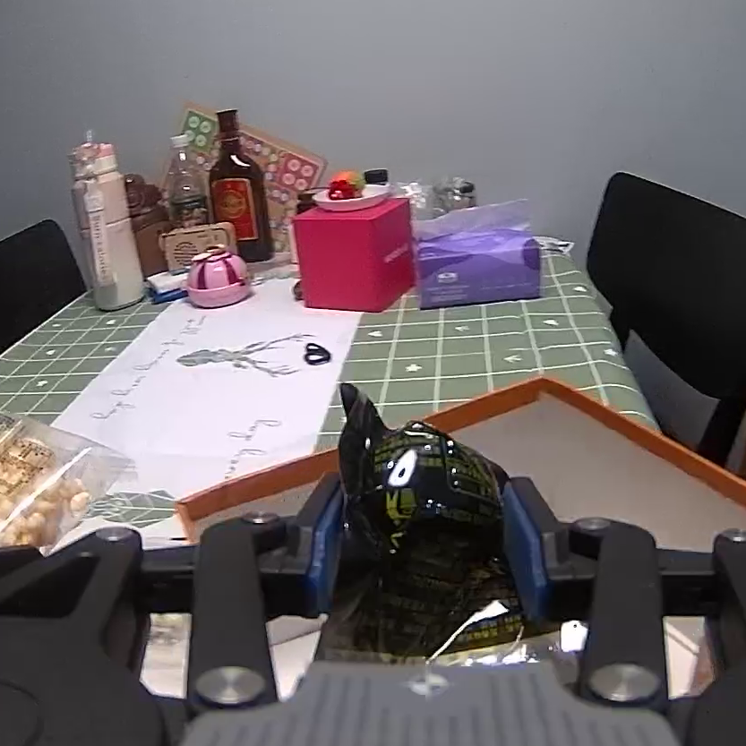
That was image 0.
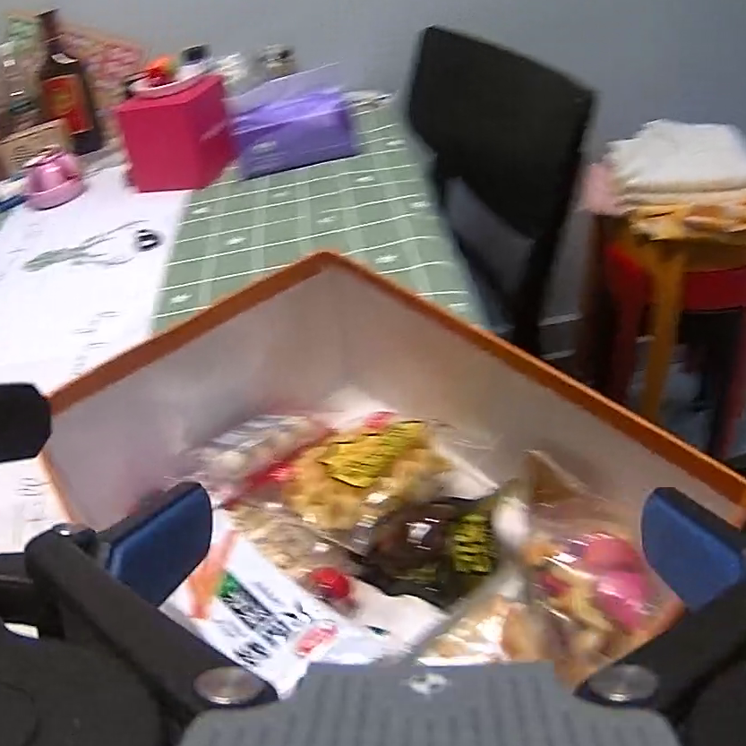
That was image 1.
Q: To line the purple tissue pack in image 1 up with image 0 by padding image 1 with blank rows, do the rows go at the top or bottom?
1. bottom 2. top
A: 2
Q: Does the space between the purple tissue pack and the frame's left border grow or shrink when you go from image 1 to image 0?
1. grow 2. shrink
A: 1
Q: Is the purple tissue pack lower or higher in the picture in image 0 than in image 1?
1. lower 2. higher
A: 1
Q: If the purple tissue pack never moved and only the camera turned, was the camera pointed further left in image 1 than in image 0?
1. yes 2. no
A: 2
